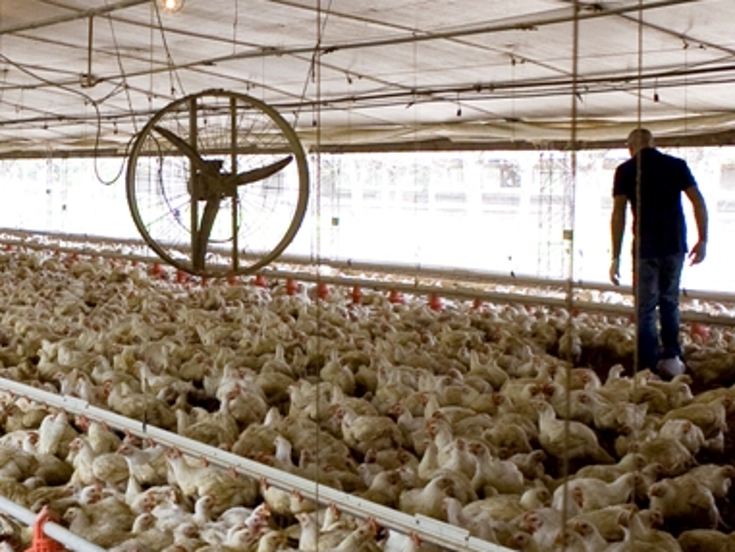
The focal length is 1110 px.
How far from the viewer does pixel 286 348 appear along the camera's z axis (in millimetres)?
8146

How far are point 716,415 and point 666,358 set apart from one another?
133 centimetres

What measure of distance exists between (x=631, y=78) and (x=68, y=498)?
5.25 m

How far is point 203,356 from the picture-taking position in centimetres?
777

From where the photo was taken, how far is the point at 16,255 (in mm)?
17809

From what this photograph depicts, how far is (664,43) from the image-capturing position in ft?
26.5

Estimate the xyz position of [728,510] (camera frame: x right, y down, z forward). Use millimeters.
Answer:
(1501, 975, 4530)

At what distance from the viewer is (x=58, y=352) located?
26.9 feet

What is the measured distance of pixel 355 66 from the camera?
1059 cm

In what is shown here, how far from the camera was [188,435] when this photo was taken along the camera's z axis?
566 centimetres

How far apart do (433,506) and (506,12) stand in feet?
14.7

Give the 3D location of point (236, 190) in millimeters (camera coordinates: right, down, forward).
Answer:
(-539, -353, 4633)

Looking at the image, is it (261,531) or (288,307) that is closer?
(261,531)

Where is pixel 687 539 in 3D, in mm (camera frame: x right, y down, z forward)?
(1159, 953, 3945)

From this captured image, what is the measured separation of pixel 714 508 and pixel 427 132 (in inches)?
345

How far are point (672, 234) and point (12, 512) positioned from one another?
3818 mm

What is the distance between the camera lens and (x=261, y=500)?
4885 mm

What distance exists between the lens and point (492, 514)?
13.6 feet

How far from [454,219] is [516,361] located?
712 inches

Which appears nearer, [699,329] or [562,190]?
[699,329]

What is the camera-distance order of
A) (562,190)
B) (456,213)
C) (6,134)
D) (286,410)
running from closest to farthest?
1. (286,410)
2. (562,190)
3. (6,134)
4. (456,213)

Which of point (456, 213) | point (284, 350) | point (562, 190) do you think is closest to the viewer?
point (284, 350)

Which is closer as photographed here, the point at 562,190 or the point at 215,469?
the point at 215,469
